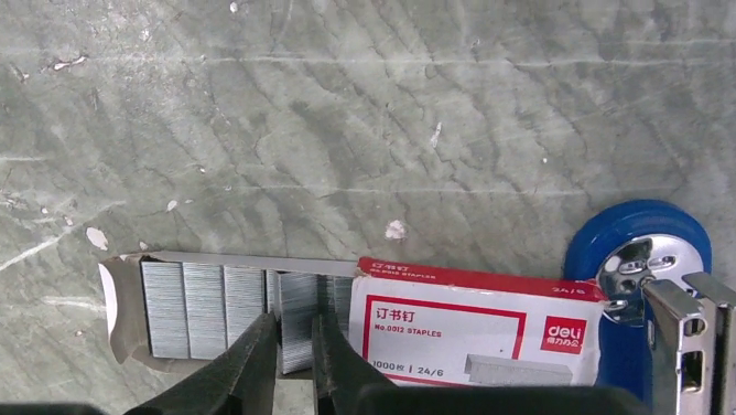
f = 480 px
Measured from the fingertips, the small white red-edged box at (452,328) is 5 centimetres away.
